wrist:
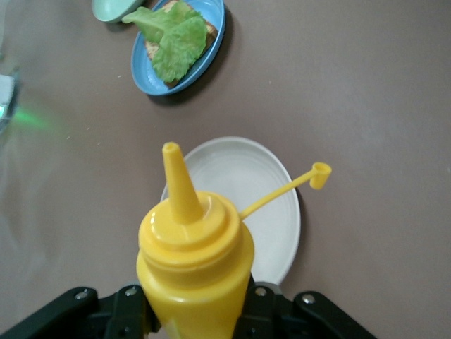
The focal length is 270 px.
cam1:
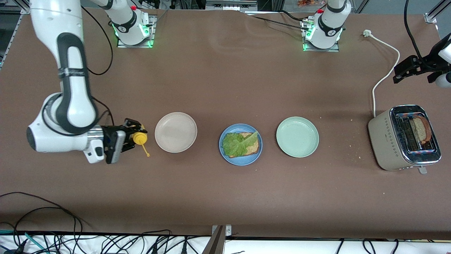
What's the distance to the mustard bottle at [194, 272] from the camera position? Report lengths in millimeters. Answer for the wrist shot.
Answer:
around 89 mm
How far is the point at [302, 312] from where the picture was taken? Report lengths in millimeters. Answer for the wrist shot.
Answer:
around 102 mm
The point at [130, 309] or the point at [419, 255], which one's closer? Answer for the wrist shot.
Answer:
the point at [130, 309]
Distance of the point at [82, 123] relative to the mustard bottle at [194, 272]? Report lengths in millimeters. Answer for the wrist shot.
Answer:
around 599 mm
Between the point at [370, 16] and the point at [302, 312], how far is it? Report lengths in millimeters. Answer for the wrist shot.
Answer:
around 329 mm
